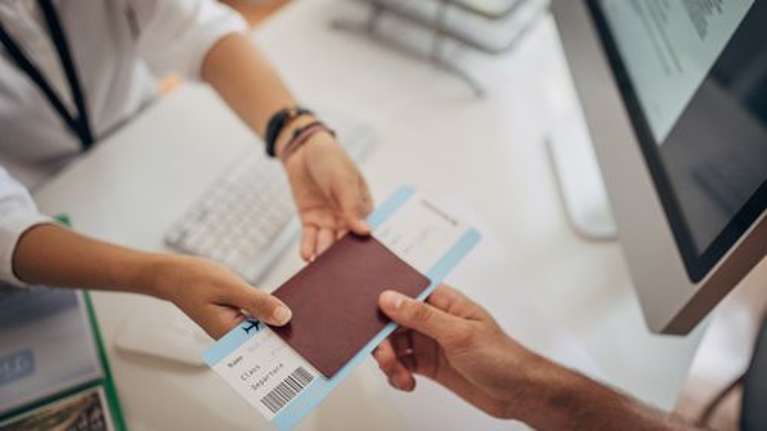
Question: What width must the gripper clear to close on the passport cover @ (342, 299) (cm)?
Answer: ~8.7 cm

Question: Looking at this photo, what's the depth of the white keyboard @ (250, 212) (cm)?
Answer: ~100.3 cm

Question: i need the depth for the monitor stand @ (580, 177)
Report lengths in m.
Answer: ~1.052 m

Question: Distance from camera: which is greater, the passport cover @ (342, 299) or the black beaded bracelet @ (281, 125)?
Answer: The black beaded bracelet

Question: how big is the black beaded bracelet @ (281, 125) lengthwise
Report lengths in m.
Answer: ~0.061 m

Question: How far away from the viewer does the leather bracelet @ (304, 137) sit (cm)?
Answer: ~96.7 cm

